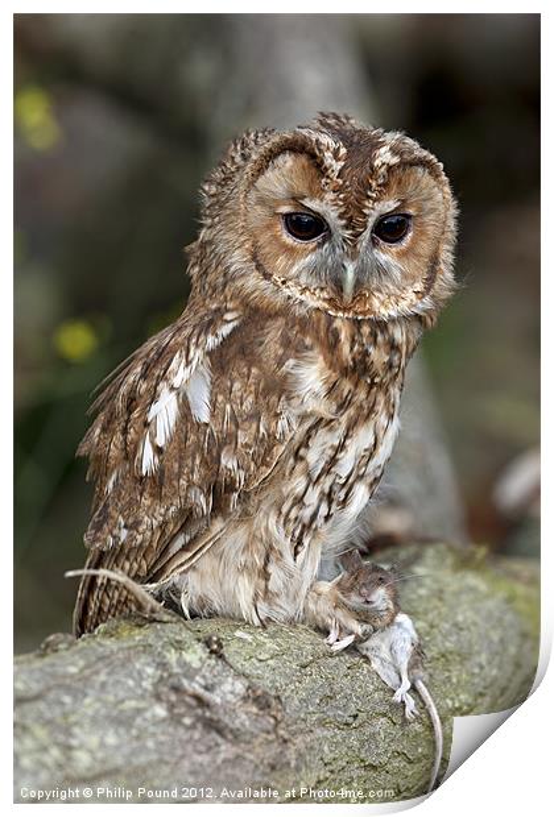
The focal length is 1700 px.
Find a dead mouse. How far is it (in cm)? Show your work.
Position in the image: (385, 638)
Opposite edges: (348, 551), (433, 788)
Size in pixels = sqrt((433 - 348)^2 + (788 - 551)^2) = 252 px
Actual size ≈ 14.8 cm
Distance = focal length * actual size / size in pixels = 1700 * 14.8 / 252 = 99.8 cm
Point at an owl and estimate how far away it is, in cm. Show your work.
Position in the image: (272, 378)
Opposite edges: (173, 604), (379, 129)
Size in pixels = sqrt((379 - 173)^2 + (604 - 129)^2) = 518 px
Actual size ≈ 29.3 cm
Distance = focal length * actual size / size in pixels = 1700 * 29.3 / 518 = 96.2 cm
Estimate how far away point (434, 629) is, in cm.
109.1
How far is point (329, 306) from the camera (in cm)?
96.2
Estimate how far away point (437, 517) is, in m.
1.29
